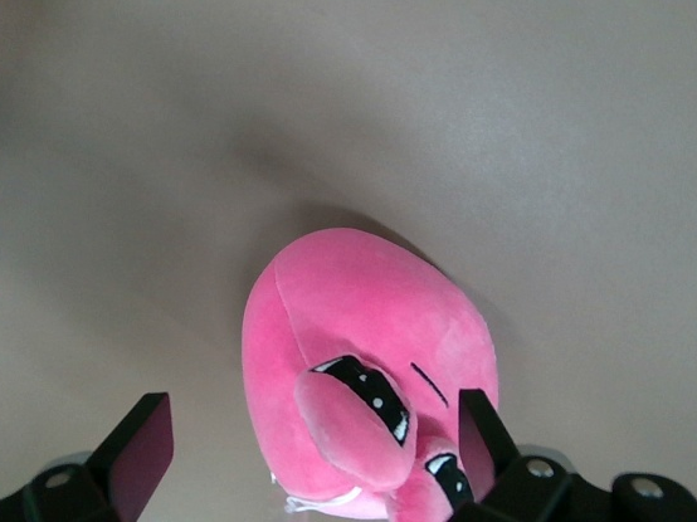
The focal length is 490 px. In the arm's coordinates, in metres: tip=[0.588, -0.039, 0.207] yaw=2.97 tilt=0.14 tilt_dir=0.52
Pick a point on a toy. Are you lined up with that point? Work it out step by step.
Toy: at (345, 321)
Spot straight below the gripper: (345, 296)
Gap right in the picture ≈ 0.001 m
Gap up in the picture ≈ -0.011 m
Picture right, in the arm's axes = (cos(yaw), sin(yaw)) = (cos(2.97), sin(2.97)) = (-0.985, 0.171)
Picture up, in the arm's axes = (-sin(yaw), cos(yaw)) = (-0.171, -0.985)
Move = gap right × picture right + gap up × picture up = 0.001 × (-0.985, 0.171) + (-0.011) × (-0.171, -0.985) = (0.001, 0.011) m
Target = tip + move = (0.588, -0.039) + (0.001, 0.011) = (0.589, -0.028) m
Length of the move = √(0.001² + 0.011²) = 0.011 m
Lined up (within 0.02 m)? 0.011 < 0.02, so yes
